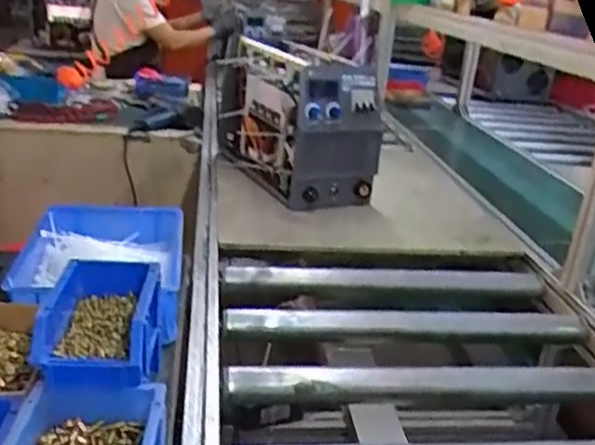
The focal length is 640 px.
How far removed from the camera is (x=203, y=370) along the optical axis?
2.632ft

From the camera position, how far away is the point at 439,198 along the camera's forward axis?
162.5 cm

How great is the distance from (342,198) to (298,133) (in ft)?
0.629

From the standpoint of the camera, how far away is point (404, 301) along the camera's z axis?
1.147 meters

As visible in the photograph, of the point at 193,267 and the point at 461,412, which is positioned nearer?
the point at 193,267

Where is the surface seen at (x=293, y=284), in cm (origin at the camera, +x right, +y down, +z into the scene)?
(-0.7, 10.9, 110.5)

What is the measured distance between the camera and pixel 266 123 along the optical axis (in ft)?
4.979

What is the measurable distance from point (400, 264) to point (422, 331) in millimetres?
185

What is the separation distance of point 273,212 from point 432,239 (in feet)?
1.046

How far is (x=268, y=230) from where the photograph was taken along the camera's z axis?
126.6 cm

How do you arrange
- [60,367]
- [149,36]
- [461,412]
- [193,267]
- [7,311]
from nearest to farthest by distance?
[60,367], [7,311], [193,267], [461,412], [149,36]

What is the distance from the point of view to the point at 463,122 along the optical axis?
2.578 m

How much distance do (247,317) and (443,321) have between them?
315 mm

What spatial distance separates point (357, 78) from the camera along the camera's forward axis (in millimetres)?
1293

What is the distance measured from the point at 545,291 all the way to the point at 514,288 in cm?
7.2

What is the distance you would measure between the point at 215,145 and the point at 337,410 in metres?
0.811

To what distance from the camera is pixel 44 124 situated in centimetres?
169.7

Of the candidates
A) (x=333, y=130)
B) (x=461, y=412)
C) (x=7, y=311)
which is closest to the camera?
(x=7, y=311)

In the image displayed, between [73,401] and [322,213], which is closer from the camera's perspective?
[73,401]

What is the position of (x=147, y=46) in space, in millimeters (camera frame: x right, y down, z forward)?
(-546, -642, 2316)

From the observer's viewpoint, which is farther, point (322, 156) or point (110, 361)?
point (322, 156)

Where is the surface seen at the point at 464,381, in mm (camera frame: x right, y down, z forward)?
(231, 220, 880)

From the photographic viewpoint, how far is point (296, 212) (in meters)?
1.343
